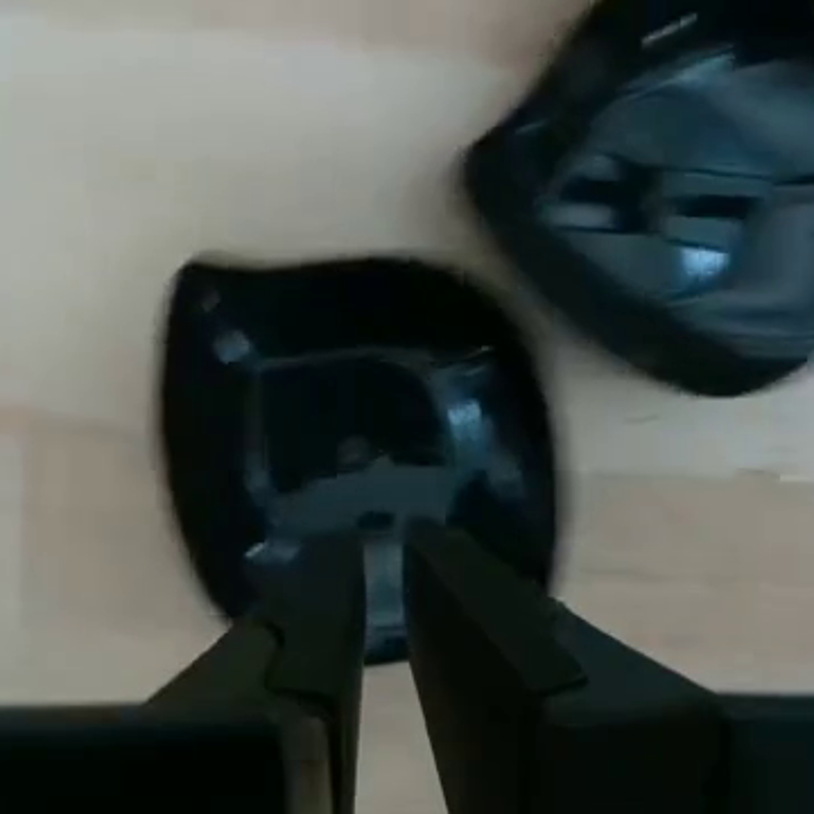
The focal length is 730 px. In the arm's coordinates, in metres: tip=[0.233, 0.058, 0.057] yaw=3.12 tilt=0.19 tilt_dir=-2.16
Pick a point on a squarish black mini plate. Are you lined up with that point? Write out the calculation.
Squarish black mini plate: at (347, 408)
Where the gripper would land: (331, 459)
Gap right in the image ≈ 0.003 m
Gap up in the image ≈ 0.011 m
Image right, in the arm's axes = (cos(yaw), sin(yaw)) = (cos(3.12), sin(3.12)) = (-1.000, 0.022)
Image up, in the arm's axes = (-sin(yaw), cos(yaw)) = (-0.022, -1.000)
Move = gap right · image right + gap up · image up = 0.003 · (-1.000, 0.022) + 0.011 · (-0.022, -1.000) = (-0.003, -0.011) m
New position = tip + move = (0.233, 0.058) + (-0.003, -0.011) = (0.230, 0.047) m
Distance to move = √((-0.003)² + (-0.011)²) = 0.011 m
Lined up (within 0.02 m)? 0.011 < 0.02, so yes
